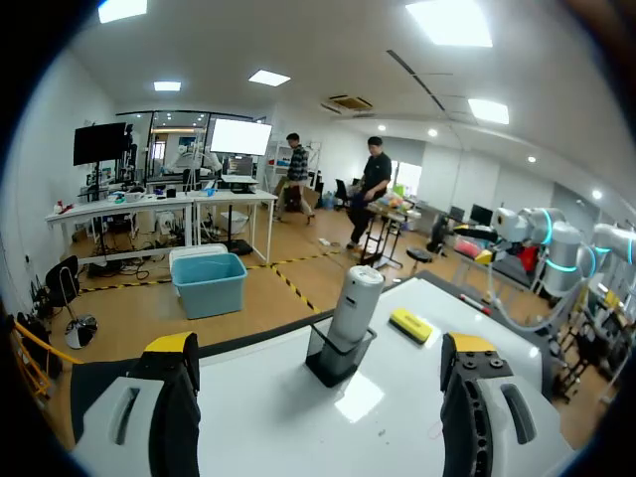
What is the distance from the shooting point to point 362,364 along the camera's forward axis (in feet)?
1.124

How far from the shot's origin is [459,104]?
2.144 m

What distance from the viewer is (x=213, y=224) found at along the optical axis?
263.9 cm

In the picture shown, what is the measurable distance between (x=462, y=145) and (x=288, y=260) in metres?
4.436

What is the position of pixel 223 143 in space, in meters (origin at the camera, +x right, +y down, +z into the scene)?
(-0.995, -1.022, 1.750)

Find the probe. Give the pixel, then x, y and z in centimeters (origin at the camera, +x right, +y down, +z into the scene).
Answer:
(354, 302), at (3.7, 6.7, 24.3)

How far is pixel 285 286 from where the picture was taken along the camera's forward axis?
1912 millimetres

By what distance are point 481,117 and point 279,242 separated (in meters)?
3.730

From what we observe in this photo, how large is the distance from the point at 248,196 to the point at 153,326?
4.549 ft

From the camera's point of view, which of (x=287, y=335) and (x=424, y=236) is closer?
(x=287, y=335)

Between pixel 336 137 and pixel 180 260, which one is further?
pixel 336 137

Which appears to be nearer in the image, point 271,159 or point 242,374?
point 242,374

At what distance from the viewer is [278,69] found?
227.7 cm

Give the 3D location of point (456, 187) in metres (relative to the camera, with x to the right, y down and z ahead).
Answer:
(2.949, -1.296, 3.842)

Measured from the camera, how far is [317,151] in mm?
4808

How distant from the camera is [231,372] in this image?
271 millimetres

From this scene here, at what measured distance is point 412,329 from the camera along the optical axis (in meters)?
0.417

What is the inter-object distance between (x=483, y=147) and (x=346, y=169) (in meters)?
3.618
